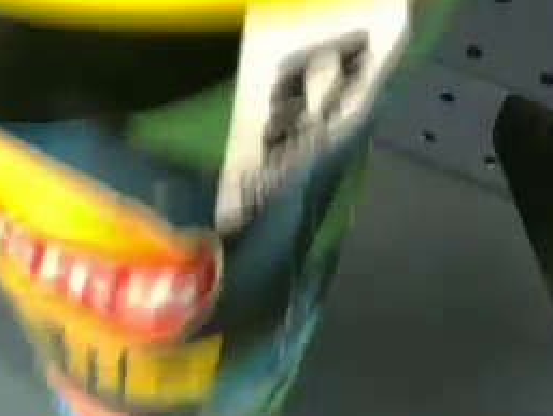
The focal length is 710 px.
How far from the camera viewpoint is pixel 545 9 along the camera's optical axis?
239 mm

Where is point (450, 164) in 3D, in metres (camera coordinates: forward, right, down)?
(0.301, 0.069, -0.018)

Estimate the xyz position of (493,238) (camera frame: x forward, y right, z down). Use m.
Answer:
(0.293, 0.082, 0.011)

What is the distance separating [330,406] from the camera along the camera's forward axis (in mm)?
249

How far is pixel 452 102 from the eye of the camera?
11.00 inches

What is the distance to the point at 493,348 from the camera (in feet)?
0.89

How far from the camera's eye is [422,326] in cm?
27.0

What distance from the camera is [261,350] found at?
113mm

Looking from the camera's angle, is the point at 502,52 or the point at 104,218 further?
the point at 502,52

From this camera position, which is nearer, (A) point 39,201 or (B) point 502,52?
(A) point 39,201

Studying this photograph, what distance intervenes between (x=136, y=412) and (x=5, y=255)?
0.148 ft

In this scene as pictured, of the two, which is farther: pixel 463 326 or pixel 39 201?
pixel 463 326

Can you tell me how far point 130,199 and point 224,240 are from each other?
0.045 feet

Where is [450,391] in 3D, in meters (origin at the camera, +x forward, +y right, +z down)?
(0.259, 0.057, 0.061)

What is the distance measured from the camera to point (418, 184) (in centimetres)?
30.1

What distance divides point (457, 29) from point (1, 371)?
0.20m

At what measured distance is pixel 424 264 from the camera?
0.929 ft

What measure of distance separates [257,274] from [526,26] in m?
0.19

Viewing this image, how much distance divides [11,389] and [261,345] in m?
0.15

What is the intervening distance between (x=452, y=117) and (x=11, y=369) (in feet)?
0.61

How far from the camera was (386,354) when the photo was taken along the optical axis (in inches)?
10.32
